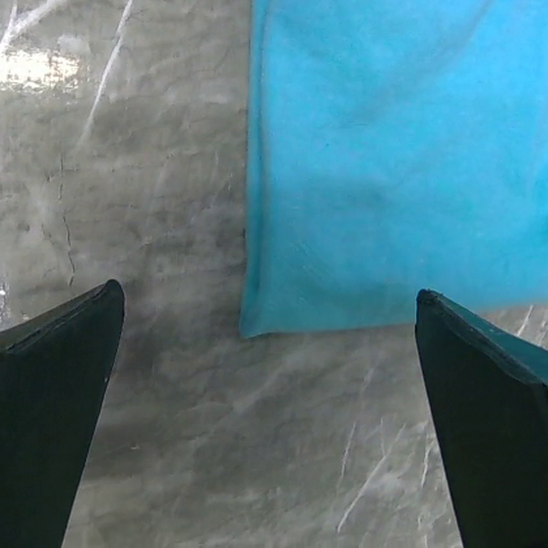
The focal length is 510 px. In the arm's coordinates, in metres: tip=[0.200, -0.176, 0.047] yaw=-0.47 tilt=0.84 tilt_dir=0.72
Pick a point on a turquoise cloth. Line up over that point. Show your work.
Turquoise cloth: at (465, 116)
Going straight down, the gripper lands at: (231, 275)
Gap right in the picture ≈ 0.092 m
Gap up in the picture ≈ 0.060 m
Picture right, in the arm's axes = (cos(yaw), sin(yaw)) = (cos(-0.47), sin(-0.47)) = (0.892, -0.453)
Picture up, in the arm's axes = (-sin(yaw), cos(yaw)) = (0.453, 0.892)
Move = gap right × picture right + gap up × picture up = 0.092 × (0.892, -0.453) + 0.060 × (0.453, 0.892) = (0.109, 0.012) m
Target = tip + move = (0.200, -0.176) + (0.109, 0.012) = (0.309, -0.164) m
Distance to move = √(0.109² + 0.012²) = 0.110 m
Lined up already (within 0.02 m)? 0.110 ≥ 0.02, so no
